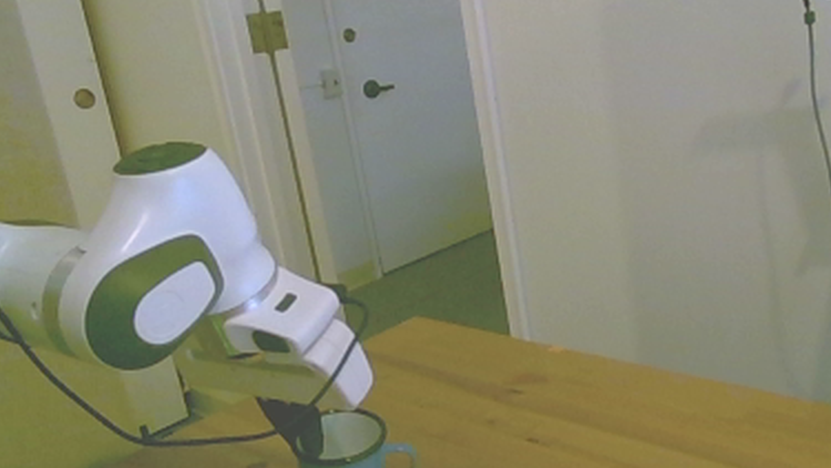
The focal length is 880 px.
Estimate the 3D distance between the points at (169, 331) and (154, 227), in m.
0.08
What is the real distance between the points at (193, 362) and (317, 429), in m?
0.13
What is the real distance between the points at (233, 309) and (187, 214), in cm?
9.5
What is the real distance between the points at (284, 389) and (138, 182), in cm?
23.4
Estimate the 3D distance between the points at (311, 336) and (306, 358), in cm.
2.1
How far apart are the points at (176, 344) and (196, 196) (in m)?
0.11
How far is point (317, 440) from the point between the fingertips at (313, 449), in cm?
1.8
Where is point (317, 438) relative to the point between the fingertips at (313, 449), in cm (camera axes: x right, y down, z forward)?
0.7, -1.4, -1.2
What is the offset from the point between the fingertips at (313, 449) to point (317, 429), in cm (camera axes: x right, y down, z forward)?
0.8, -2.3, -1.6
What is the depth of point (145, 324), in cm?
62.0
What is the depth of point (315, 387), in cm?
76.0
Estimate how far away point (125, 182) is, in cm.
64.6
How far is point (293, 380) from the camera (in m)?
0.77
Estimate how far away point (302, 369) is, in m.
0.76
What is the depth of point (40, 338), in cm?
63.9
